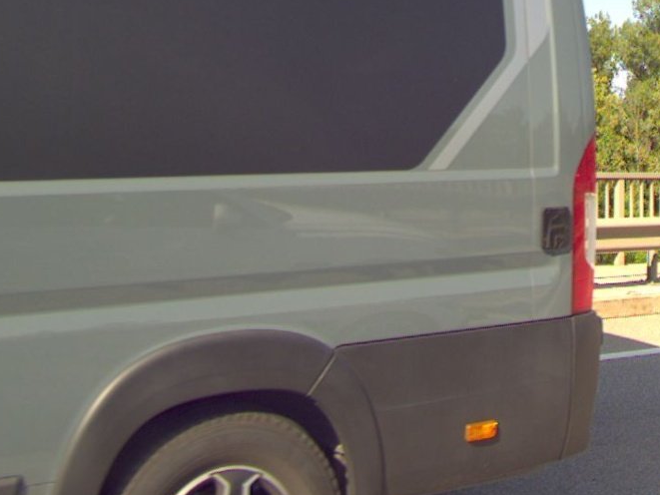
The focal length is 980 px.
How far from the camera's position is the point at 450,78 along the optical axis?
296cm

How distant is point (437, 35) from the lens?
2941mm

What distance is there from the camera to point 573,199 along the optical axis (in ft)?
10.7

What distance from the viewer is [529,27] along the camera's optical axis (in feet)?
10.7

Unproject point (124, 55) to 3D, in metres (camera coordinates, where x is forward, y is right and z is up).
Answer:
(2.55, -0.53, 0.48)

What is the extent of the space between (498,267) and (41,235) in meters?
1.40

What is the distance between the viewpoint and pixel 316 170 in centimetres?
285

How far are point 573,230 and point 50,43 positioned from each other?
1756 mm

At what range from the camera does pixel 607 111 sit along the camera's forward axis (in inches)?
131

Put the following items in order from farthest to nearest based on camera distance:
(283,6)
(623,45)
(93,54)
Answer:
(623,45), (283,6), (93,54)

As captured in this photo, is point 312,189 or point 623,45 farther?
point 623,45

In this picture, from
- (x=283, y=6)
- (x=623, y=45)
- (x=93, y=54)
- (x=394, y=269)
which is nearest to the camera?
(x=93, y=54)

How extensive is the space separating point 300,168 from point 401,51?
1.58ft

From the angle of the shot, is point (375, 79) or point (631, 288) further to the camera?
point (631, 288)

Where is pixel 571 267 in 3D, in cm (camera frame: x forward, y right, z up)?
(326, 81, -7)

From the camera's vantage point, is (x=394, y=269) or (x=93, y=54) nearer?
(x=93, y=54)

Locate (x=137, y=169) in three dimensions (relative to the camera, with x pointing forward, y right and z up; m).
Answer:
(2.64, -0.50, 0.20)

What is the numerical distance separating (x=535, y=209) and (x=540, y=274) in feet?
0.70

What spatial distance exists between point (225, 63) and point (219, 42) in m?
0.07

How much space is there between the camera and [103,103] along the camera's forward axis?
2.51 meters

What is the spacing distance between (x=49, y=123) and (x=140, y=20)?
0.34 m

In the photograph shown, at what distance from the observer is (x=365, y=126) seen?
2822 mm

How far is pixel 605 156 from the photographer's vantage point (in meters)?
3.33
